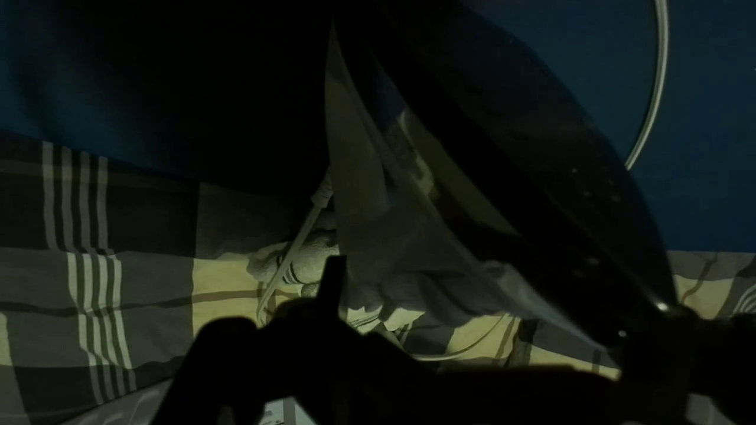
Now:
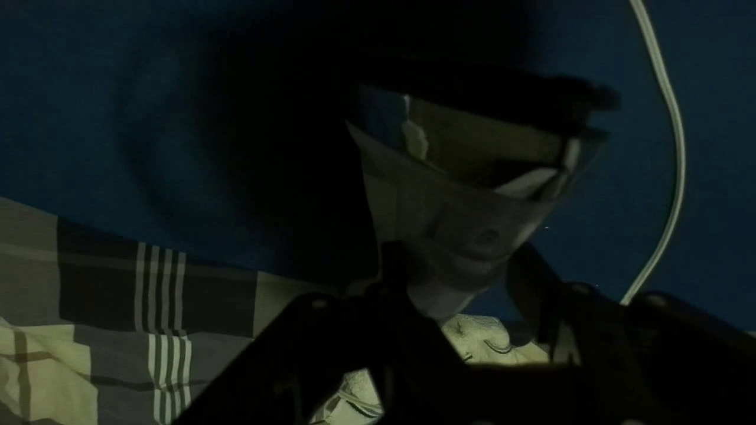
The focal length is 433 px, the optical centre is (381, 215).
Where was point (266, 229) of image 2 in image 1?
[208, 132]
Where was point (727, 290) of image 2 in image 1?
[670, 212]
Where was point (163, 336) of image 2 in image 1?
[85, 255]
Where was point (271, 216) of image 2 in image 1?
[215, 116]
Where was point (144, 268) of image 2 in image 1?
[54, 174]
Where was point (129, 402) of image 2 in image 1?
[48, 330]
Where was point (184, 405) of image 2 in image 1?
[116, 332]
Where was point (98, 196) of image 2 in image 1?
out of view
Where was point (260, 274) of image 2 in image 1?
[203, 185]
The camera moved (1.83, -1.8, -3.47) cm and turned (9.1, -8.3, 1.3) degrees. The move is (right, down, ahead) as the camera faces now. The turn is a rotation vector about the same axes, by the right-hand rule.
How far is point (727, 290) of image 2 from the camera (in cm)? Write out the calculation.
Match in image 1: (670, 212)
Lens distortion: small
Corrected for the turn = (670, 212) rotated by (-9.1, 8.3, -1.3) degrees = (776, 277)
Shift in x = 776 − 727 = 49 px
Pixels from centre = 776 − 381 = 395 px
Depth = (focal length × move right − pixels from centre × move ahead) / shift = (433 × 1.83 − 395 × (-3.47)) / 49 = (792.39 − (-1370.65)) / 49 = 2163.04 / 49 = 44.1 cm
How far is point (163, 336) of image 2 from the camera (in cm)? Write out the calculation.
Match in image 1: (85, 255)
Lens distortion: small
Corrected for the turn = (85, 255) rotated by (-9.1, 8.3, -1.3) degrees = (164, 326)
Shift in y = 326 − 336 = -10 px
Pixels from centre = 326 − 215 = 111 px
Depth = (focal length × move down − pixels from centre × move ahead) / shift = (433 × (-1.8) − 111 × (-3.47)) / (-10) = (-779.4 − (-385.17)) / (-10) = -394.23 / (-10) = 39.4 cm
